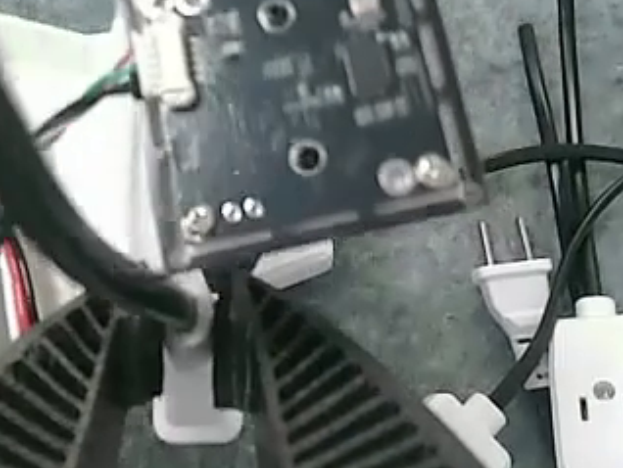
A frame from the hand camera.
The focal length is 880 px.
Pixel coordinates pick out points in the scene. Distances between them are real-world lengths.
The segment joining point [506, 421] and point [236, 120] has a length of 195 mm.
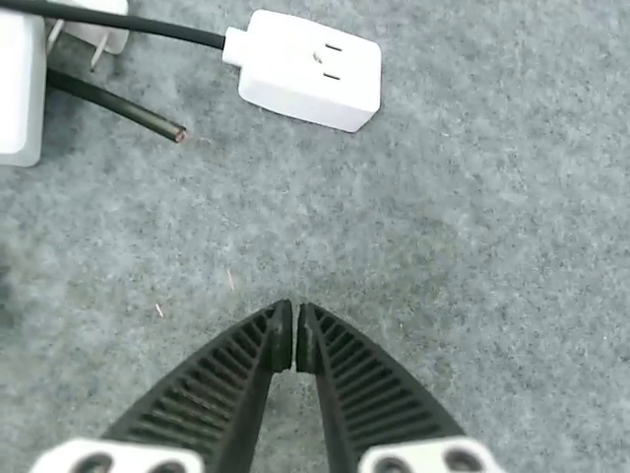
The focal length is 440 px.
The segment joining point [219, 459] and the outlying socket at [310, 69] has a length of 128 mm.
